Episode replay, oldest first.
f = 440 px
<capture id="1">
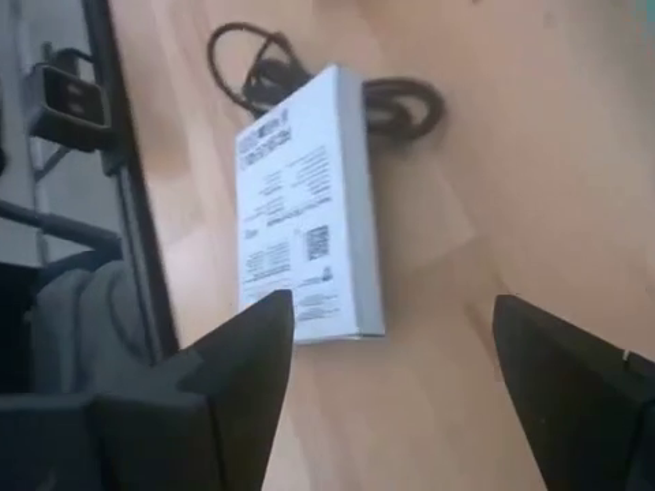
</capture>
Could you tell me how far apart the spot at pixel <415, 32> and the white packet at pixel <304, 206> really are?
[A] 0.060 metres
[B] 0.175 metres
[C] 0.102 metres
[C]
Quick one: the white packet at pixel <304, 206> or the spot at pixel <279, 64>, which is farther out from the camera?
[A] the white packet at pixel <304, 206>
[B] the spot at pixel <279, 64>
[B]
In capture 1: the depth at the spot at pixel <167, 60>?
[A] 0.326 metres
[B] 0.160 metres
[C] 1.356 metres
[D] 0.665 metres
[A]
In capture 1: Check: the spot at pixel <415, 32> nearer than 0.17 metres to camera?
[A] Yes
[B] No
[B]
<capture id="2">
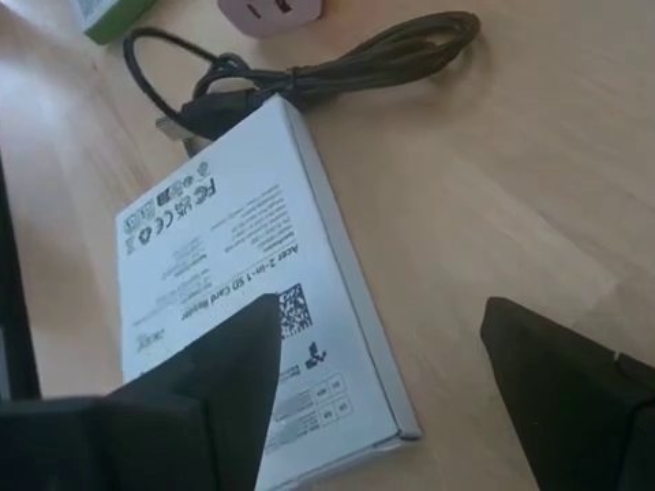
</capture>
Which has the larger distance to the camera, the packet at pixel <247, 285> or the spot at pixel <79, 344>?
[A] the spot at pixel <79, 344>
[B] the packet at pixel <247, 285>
[A]
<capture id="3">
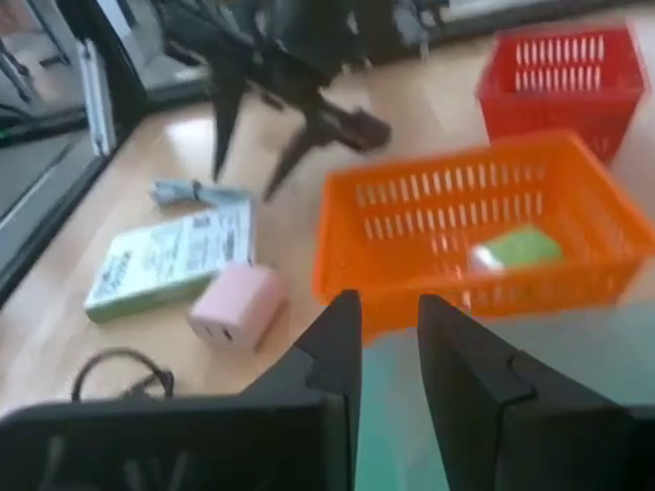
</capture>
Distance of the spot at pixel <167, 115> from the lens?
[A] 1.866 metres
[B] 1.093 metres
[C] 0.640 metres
[C]
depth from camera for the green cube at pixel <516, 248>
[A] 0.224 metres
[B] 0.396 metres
[A]
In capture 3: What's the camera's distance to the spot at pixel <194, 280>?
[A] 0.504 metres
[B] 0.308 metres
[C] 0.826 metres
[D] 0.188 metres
[B]
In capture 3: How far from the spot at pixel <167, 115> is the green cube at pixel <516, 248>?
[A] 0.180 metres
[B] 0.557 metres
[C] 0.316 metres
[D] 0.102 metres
[B]
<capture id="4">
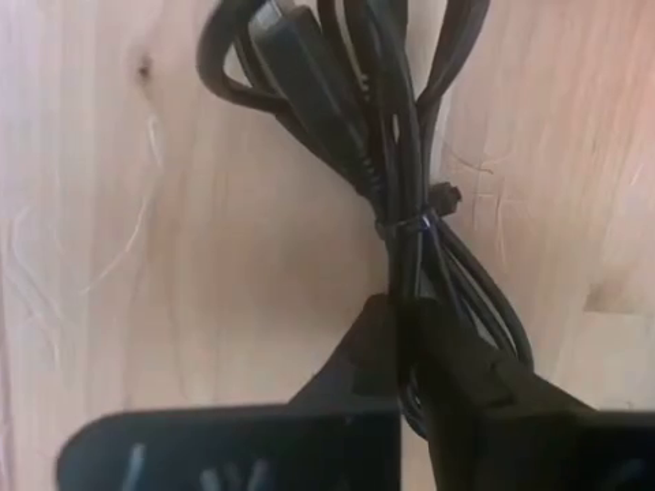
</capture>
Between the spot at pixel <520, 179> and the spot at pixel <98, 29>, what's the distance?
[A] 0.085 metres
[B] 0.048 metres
[A]
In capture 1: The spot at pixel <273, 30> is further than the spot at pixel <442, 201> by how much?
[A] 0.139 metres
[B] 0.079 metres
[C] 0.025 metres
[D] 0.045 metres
[B]
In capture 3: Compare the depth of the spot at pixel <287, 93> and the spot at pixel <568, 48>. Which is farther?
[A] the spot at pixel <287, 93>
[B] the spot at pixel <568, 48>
[B]
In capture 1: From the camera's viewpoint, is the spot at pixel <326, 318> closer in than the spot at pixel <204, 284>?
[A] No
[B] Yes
[B]
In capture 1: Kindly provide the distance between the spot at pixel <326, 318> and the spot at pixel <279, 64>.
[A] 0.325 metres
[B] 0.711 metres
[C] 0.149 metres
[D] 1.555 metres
[C]
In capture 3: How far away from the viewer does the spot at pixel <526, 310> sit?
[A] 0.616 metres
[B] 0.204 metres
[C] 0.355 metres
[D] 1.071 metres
[B]
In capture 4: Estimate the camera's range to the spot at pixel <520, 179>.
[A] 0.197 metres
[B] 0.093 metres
[B]
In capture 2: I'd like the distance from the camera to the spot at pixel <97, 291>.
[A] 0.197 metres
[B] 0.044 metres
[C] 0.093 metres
[A]
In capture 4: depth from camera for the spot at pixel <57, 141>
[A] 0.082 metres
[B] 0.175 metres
[A]
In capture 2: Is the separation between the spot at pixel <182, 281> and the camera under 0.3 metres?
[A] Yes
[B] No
[A]
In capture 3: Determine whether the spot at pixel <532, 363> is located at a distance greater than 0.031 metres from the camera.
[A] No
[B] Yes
[B]
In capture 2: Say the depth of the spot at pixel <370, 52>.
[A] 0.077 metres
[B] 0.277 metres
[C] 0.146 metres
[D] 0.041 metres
[C]
